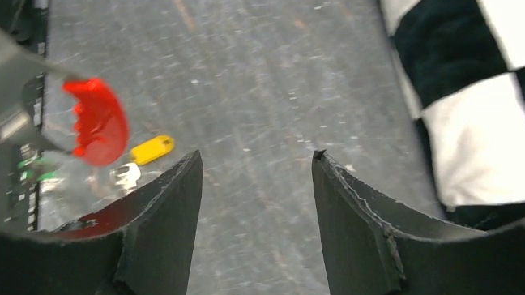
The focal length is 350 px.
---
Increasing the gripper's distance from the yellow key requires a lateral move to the right.
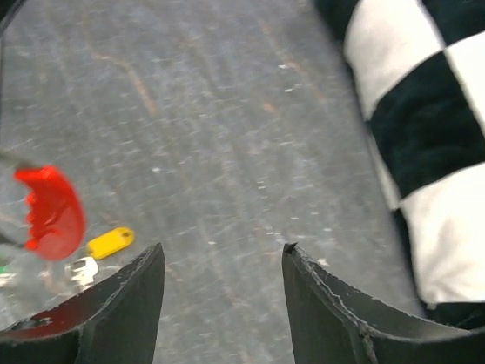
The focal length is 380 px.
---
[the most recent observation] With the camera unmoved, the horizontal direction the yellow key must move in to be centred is right.
